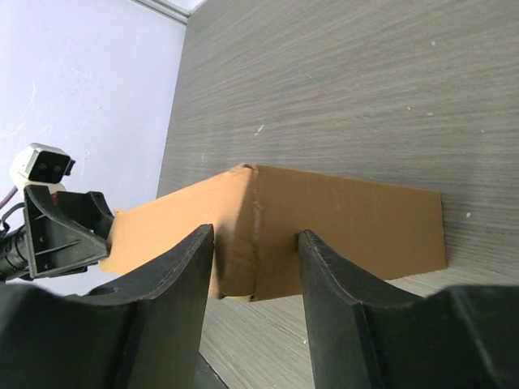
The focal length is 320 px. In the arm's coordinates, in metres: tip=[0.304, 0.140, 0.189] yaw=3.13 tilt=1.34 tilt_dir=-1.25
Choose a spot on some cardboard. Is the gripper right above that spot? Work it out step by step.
Cardboard: pixel (386, 227)
Going straight down, the gripper lands at: (254, 232)
Error right in the image ≈ 0.011 m
Error up in the image ≈ 0.012 m
Image right, in the arm's axes = (cos(yaw), sin(yaw)) = (cos(3.13), sin(3.13)) = (-1.000, 0.012)
Image up, in the arm's axes = (-sin(yaw), cos(yaw)) = (-0.012, -1.000)
Move = error right × image right + error up × image up = 0.011 × (-1.000, 0.012) + 0.012 × (-0.012, -1.000) = (-0.011, -0.012) m
New position = tip + move = (0.304, 0.140) + (-0.011, -0.012) = (0.293, 0.128) m
Distance to move = √((-0.011)² + (-0.012)²) = 0.016 m
Lined up (within 0.02 m)? 0.016 < 0.02, so yes
